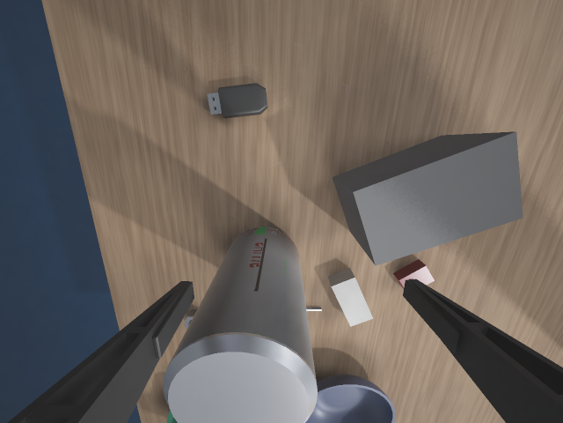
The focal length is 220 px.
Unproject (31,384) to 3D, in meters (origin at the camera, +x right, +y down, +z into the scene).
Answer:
(-1.559, 1.077, 1.370)

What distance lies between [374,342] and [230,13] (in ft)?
1.04

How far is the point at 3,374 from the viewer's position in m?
1.35

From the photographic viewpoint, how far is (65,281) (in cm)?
114.3

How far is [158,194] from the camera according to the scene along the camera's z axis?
7.47 inches

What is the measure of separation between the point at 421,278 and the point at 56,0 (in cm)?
35.0

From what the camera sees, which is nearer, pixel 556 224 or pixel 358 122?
pixel 358 122

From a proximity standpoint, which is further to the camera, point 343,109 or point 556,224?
point 556,224

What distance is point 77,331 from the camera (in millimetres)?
1241

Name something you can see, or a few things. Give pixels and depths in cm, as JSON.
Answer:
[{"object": "block", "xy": [350, 297], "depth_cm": 20.1}, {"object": "bowl", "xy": [351, 402], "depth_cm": 25.8}, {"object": "plug", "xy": [238, 100], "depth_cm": 15.9}, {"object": "can", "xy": [247, 340], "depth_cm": 8.4}]

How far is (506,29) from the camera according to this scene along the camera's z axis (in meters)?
0.15

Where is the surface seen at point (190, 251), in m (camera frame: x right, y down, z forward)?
(-0.085, 0.037, 0.206)

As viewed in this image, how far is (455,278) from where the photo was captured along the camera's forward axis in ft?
0.69

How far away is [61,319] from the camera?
1.22m

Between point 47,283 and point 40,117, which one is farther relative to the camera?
point 47,283

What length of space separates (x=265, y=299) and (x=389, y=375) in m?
0.24

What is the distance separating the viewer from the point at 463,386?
25.4 cm

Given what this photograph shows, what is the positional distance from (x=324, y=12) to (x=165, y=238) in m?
0.22
